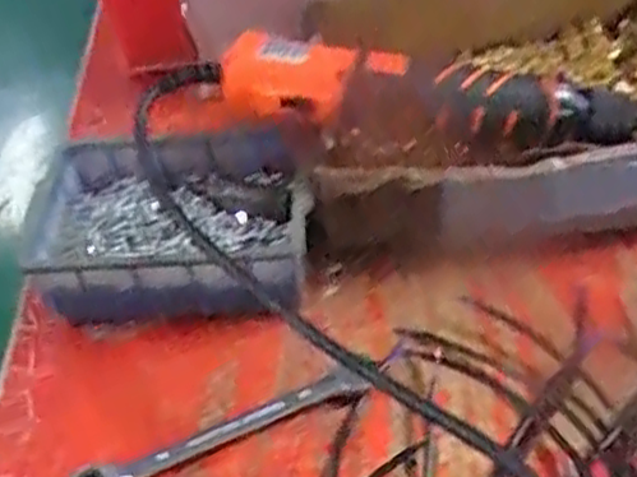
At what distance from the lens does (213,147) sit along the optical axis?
0.485m

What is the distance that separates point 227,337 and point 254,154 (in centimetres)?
10.4

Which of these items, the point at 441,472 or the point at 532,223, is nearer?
the point at 441,472

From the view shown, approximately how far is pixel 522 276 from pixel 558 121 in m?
0.092

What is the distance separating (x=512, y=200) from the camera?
1.447ft

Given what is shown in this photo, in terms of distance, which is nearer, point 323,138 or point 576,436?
point 576,436

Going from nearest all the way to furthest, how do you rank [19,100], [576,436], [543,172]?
1. [576,436]
2. [543,172]
3. [19,100]

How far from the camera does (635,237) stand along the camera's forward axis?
46.0cm

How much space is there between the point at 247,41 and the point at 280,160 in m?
0.071

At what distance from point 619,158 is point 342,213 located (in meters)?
0.139

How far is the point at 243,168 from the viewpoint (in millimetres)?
499

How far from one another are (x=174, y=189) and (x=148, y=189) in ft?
0.047

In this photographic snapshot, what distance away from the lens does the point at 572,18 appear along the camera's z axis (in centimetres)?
58.9

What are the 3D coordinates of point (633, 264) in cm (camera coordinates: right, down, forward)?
(16.1, 1.3, 45.0)

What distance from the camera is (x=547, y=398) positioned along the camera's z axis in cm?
41.3

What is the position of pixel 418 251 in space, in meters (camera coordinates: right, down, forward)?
(0.052, 0.007, 0.459)

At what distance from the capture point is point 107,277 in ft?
1.473

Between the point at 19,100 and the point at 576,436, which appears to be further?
the point at 19,100

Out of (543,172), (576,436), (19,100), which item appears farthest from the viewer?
(19,100)

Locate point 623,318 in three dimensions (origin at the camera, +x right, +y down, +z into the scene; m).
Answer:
(0.150, 0.039, 0.434)

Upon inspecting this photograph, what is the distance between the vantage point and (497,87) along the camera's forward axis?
1.544 ft

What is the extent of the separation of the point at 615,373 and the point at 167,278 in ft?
0.729

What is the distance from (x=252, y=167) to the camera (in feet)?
1.641
